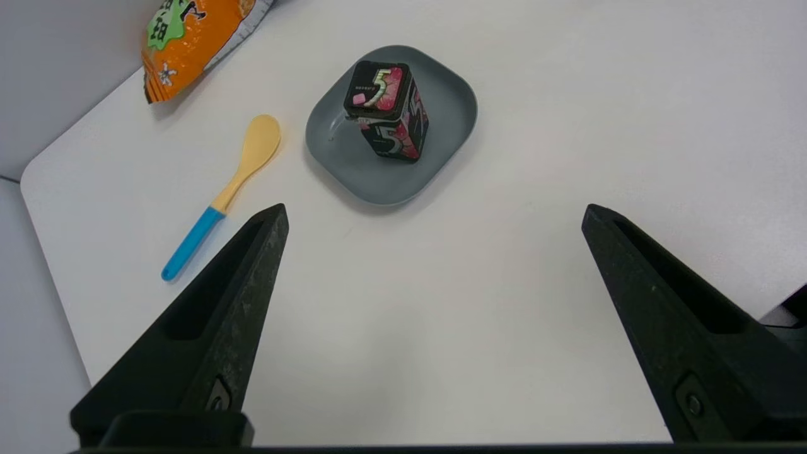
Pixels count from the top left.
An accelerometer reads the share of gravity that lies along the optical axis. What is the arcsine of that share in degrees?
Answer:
68
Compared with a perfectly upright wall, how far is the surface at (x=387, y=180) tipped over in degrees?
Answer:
89
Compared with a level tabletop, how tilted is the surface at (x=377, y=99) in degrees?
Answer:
1
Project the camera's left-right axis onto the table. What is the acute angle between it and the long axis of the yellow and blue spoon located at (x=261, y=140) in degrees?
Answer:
65
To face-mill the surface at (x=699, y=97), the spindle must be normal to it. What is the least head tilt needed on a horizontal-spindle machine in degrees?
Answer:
90
